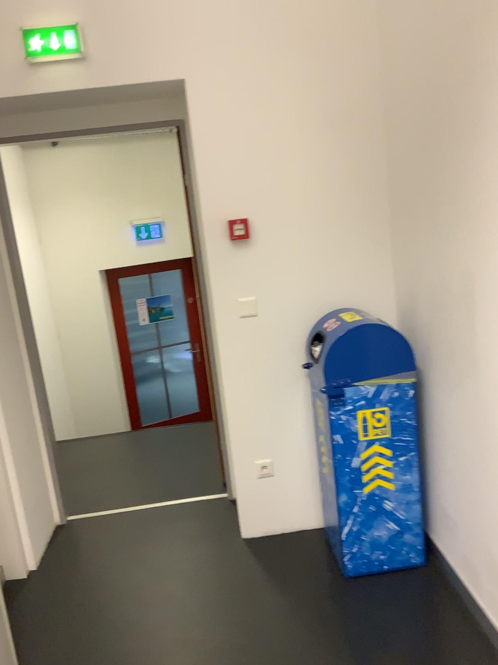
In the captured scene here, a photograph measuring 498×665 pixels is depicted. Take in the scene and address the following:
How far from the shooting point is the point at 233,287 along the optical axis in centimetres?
281

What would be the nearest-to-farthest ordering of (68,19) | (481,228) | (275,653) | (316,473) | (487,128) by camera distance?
(487,128) < (481,228) < (275,653) < (68,19) < (316,473)

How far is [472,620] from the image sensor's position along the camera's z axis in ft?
7.52

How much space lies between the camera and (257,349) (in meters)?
2.86

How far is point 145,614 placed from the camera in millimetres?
2536

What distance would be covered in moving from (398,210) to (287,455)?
4.04 ft

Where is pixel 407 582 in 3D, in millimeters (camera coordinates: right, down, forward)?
(664, 1044, 2606)

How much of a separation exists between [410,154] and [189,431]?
9.22ft

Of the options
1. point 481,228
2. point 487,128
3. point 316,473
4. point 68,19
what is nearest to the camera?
point 487,128

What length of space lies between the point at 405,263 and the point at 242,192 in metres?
0.77

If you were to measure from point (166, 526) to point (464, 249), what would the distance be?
2058 mm

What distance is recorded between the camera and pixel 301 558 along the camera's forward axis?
282 cm

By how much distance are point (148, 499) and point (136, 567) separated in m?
0.69

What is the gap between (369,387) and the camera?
247 centimetres

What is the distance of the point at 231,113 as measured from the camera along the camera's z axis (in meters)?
2.65

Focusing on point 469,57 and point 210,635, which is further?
point 210,635

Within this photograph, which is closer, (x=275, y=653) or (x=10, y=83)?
(x=275, y=653)

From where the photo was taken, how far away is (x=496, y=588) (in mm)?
2115

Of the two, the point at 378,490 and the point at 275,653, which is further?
the point at 378,490

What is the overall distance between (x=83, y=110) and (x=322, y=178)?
3.76ft

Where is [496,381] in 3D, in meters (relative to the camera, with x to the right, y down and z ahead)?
(0.77, 0.15, 1.95)

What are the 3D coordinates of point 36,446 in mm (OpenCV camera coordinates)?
(-1079, 580, 3174)

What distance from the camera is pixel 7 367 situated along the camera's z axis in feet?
9.49
